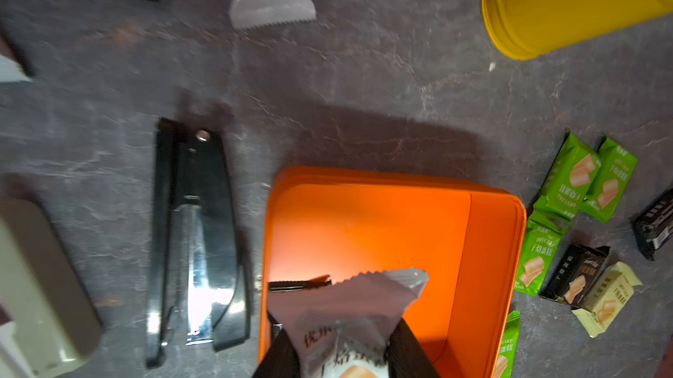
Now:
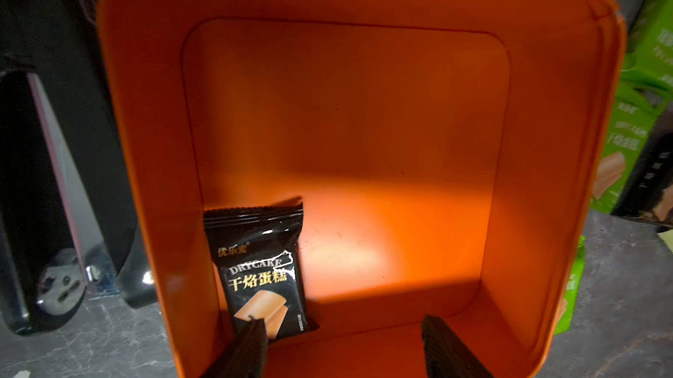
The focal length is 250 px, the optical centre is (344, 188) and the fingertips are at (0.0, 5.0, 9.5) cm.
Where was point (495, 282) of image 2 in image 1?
[455, 343]
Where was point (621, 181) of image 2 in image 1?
[541, 275]
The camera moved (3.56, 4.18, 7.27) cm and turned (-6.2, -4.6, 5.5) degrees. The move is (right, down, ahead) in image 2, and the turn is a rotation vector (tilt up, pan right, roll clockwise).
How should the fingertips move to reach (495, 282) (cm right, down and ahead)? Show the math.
Same point in image 1: (455, 343)
Lens distortion: small, but non-square pixels can throw off triangulation
Depth ≈ 17.7 cm
Right of the camera ≈ 10.7 cm
Down from the camera ≈ 6.2 cm
From the fingertips = (right, down, depth) − fingertips = (10.7, 6.2, 17.7) − (0.0, 5.0, 9.5) = (10.7, 1.2, 8.2) cm
Between the fingers? no
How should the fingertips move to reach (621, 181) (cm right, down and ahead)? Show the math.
Same point in image 1: (541, 275)
Lens distortion: small, but non-square pixels can throw off triangulation
Depth ≈ 18.0 cm
Right of the camera = (x − centre x) × depth / focal length = (621 − 344) × 18.0 / 250 = 19.9 cm
Down from the camera = (y − centre y) × depth / focal length = (181 − 188) × 18.0 / 250 = -0.5 cm
From the fingertips = (right, down, depth) − fingertips = (19.9, -0.5, 18.0) − (0.0, 5.0, 9.5) = (19.9, -5.5, 8.5) cm
Between the fingers? no
